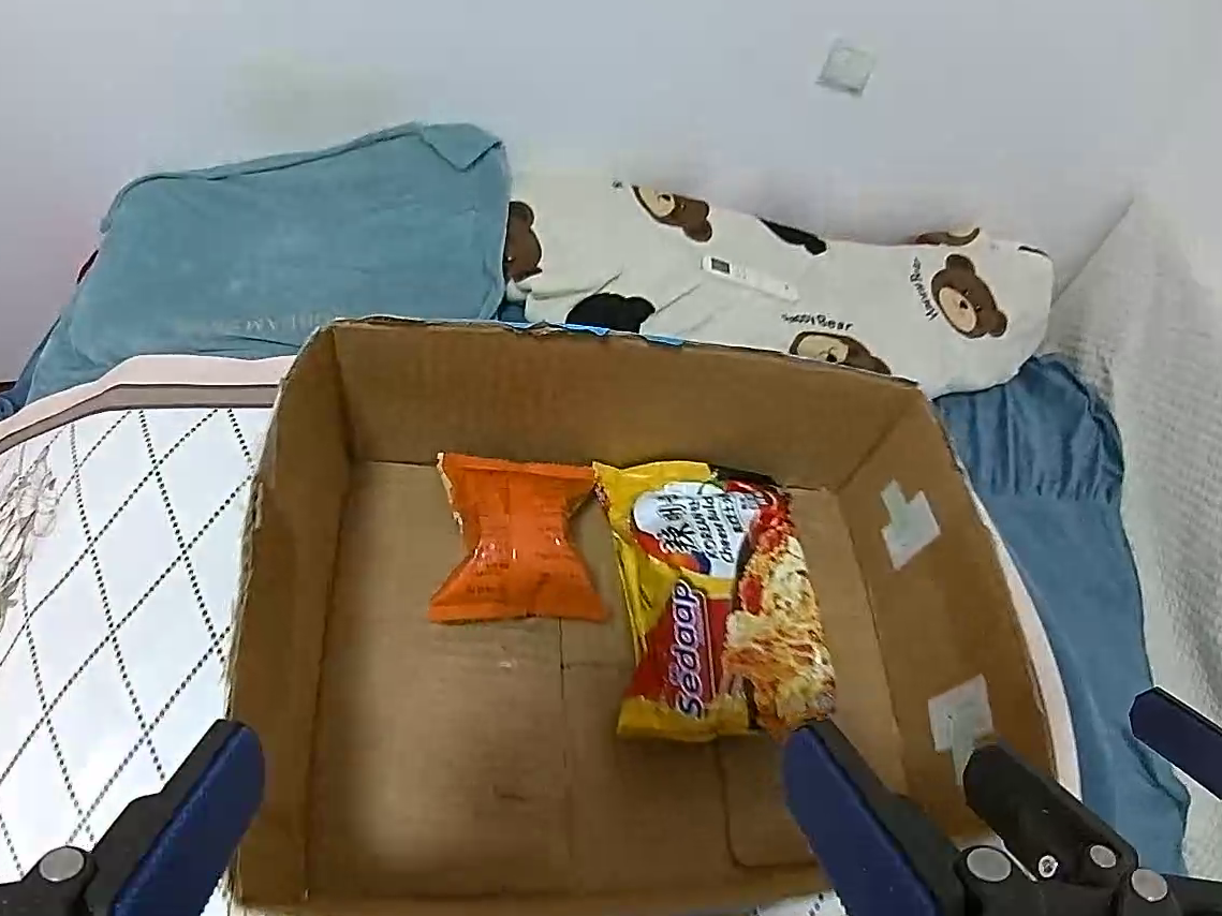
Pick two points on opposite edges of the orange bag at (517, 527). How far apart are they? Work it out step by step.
Physical span: about 7.6 cm
Edge pixels: (517, 462), (517, 617)
Span in the image = 617 - 462 = 155 px
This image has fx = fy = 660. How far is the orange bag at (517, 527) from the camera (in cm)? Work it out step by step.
Distance = focal length * physical span / span in the image = 660 * 7.6 / 155 = 32.4 cm
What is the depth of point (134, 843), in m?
0.069
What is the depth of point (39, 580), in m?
0.293
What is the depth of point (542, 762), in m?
0.286
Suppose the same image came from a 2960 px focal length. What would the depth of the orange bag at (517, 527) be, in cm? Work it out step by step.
Distance = focal length * physical span / span in the image = 2960 * 7.6 / 155 = 145.1 cm
